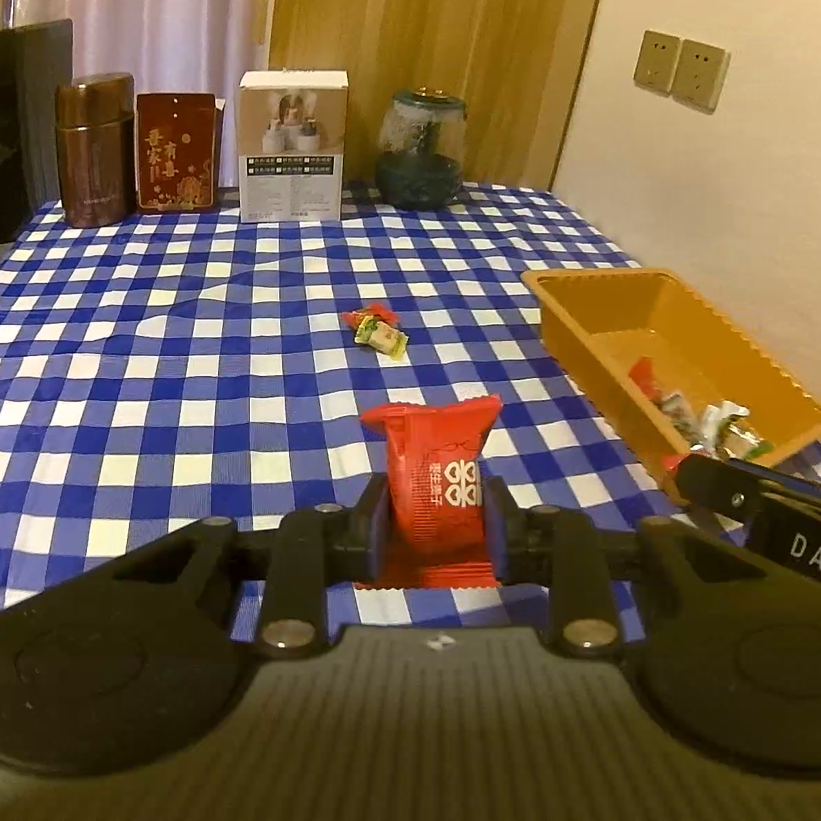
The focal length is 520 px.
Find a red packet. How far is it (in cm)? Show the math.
Location: (432, 476)
Opposite edges: (431, 406), (445, 587)
Apparent span = √((445 − 431)² + (587 − 406)²) = 182 px
Actual span ≈ 5.5 cm
Depth = focal length × actual span ÷ apparent span = 520 × 5.5 ÷ 182 = 15.7 cm
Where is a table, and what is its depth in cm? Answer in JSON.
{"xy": [108, 366], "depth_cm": 37.2}
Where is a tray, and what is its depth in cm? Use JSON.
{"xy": [598, 310], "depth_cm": 51.6}
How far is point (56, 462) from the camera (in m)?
0.286
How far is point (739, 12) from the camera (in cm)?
44.7
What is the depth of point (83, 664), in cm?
4.4
